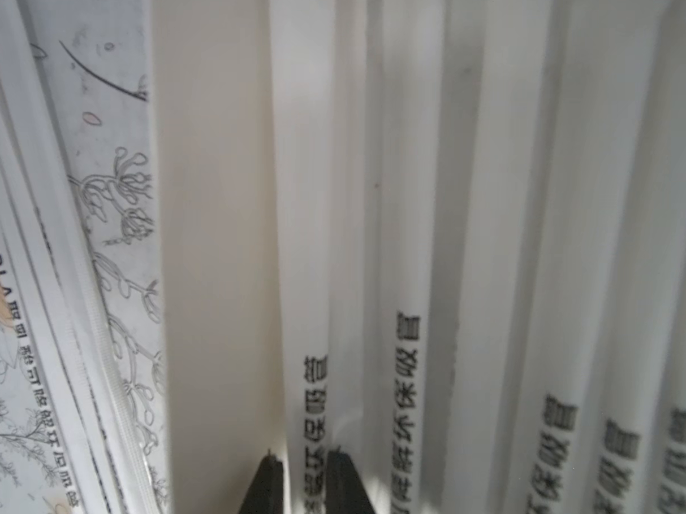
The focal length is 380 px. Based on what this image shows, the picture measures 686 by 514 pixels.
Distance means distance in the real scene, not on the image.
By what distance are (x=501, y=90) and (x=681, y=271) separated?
0.140 feet

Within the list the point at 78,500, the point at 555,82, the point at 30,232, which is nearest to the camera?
the point at 555,82

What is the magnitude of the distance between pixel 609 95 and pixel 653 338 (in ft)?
0.135

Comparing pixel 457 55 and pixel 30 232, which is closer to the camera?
pixel 457 55

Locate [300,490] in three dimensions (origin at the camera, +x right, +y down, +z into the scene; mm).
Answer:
(-11, 52, 90)

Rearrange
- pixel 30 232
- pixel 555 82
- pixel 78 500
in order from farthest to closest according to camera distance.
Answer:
pixel 78 500, pixel 30 232, pixel 555 82

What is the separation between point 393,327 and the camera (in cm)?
8.9

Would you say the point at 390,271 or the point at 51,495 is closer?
the point at 390,271

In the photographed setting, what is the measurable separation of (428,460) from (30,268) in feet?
0.426

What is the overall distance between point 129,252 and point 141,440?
62 mm

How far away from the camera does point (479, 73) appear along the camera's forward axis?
0.250 ft

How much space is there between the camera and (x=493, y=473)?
90mm

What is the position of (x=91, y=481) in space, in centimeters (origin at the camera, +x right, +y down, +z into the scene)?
(-9.4, 7.8, 13.2)

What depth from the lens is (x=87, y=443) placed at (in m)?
0.128

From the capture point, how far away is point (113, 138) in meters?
0.104

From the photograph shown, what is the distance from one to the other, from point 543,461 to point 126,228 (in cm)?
12.0

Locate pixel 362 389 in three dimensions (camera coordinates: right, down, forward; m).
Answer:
(0.004, 0.030, 0.092)

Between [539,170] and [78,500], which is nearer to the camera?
[539,170]

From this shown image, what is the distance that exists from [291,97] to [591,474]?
0.093 meters

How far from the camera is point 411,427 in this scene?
90 mm

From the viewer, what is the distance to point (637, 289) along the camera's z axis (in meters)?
0.075

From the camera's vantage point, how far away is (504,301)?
0.264ft

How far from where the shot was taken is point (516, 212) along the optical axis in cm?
7.7
